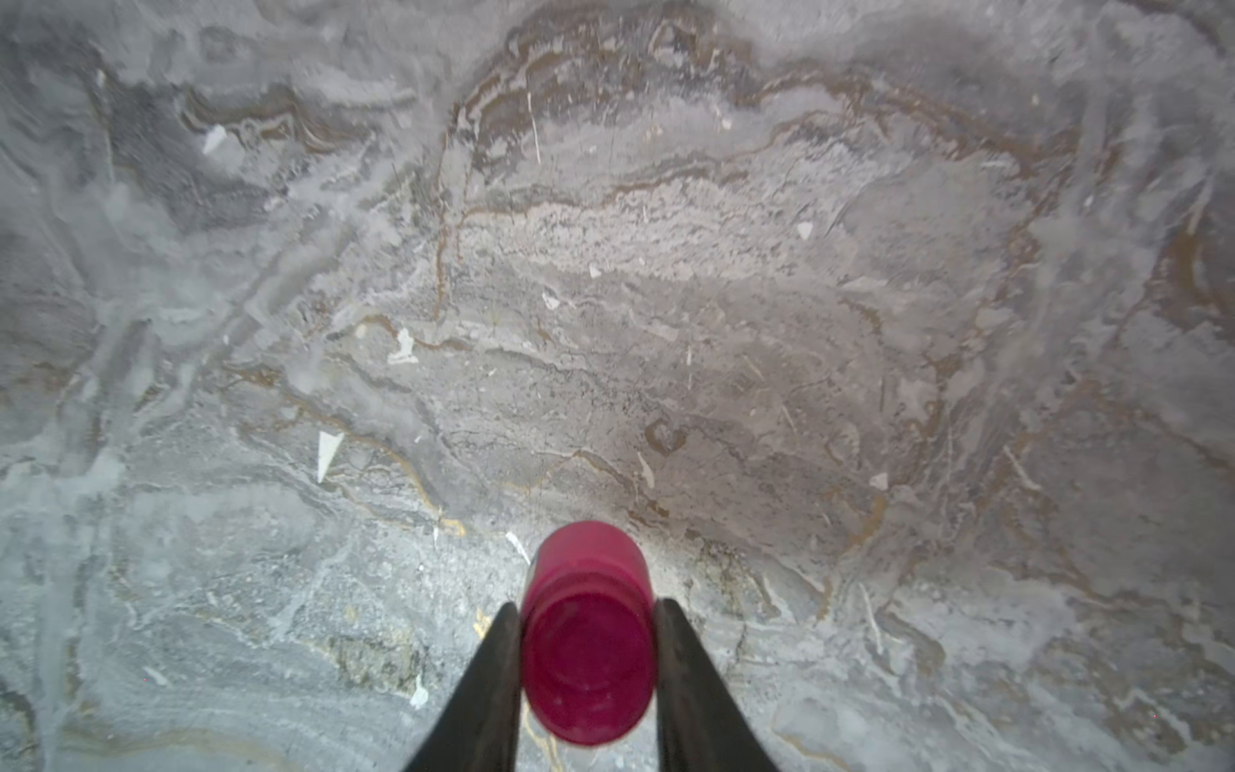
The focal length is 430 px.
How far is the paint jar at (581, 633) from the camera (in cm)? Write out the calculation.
Physical size ≈ 2.5 cm
Edges: (523, 635), (653, 631)
Size in the image = √((653 − 523)² + (635 − 631)²) = 130 px
Distance from the camera = focal length × physical size / size in the image = 430 × 2.5 / 130 = 8.3 cm
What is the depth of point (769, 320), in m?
0.154
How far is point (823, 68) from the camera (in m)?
0.155
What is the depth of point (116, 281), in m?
0.181
